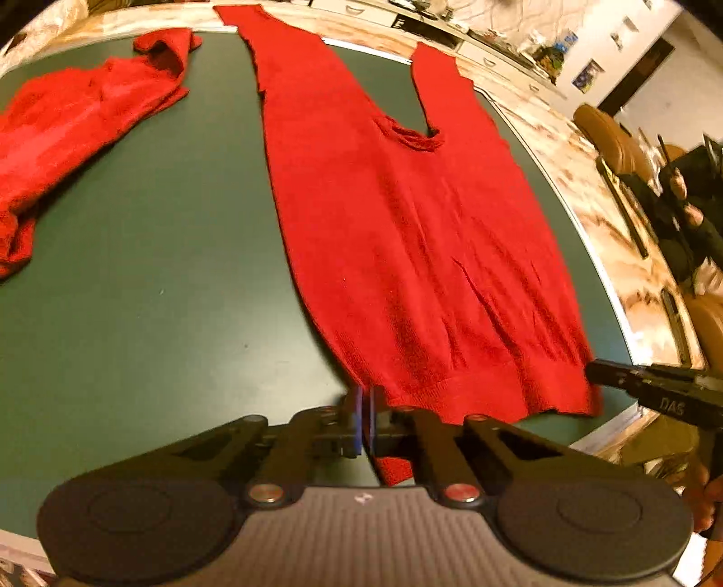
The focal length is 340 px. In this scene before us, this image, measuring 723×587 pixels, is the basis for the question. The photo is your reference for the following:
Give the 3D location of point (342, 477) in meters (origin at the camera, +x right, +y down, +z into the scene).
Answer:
(-0.010, 0.079, 0.145)

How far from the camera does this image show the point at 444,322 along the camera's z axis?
20.7cm

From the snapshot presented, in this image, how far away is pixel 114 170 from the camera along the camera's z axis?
0.563 feet

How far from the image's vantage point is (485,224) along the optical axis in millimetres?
272

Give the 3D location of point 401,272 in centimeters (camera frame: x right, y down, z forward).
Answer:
(2.5, -2.5, 21.1)

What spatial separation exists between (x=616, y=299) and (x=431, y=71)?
1.486 ft

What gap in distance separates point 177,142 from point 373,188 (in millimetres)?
158

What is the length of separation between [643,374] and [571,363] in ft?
0.230

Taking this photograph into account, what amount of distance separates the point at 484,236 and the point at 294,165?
164 millimetres

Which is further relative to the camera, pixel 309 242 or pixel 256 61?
pixel 256 61

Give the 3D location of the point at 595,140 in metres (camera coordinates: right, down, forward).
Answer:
(1.179, -0.863, 1.226)

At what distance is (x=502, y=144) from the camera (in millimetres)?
386

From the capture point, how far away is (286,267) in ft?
0.614

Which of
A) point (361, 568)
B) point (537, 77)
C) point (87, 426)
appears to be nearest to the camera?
point (361, 568)

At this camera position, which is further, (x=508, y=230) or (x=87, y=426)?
(x=508, y=230)

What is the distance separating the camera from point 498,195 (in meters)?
0.309

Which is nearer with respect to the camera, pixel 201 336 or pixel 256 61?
pixel 201 336

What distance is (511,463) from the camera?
0.065m

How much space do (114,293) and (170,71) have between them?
24.6cm

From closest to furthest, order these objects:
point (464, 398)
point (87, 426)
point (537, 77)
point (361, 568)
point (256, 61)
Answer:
point (361, 568), point (87, 426), point (464, 398), point (256, 61), point (537, 77)

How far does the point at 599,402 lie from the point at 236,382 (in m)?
0.282

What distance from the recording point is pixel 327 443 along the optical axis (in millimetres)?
95

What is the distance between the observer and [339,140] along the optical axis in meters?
0.256
